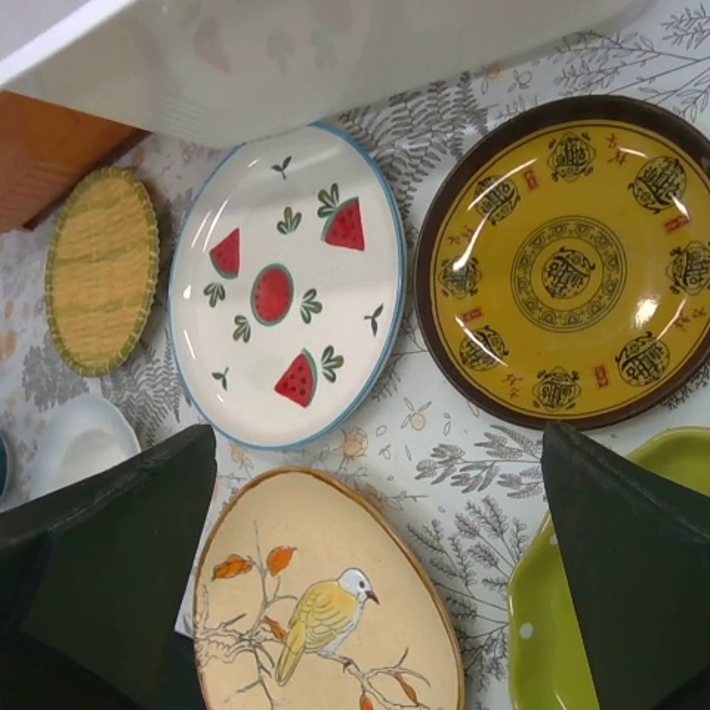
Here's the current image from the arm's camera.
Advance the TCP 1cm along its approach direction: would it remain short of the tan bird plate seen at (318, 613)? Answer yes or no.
yes
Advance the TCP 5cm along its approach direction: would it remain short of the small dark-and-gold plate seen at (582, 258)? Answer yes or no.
yes
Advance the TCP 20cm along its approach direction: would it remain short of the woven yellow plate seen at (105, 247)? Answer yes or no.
yes
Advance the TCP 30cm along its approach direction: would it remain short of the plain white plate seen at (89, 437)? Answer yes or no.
no
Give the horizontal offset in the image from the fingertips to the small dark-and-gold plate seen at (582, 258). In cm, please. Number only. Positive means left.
-9.2
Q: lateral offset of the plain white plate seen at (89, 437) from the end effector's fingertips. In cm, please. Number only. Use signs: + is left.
24.2
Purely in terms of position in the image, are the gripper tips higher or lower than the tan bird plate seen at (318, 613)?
higher
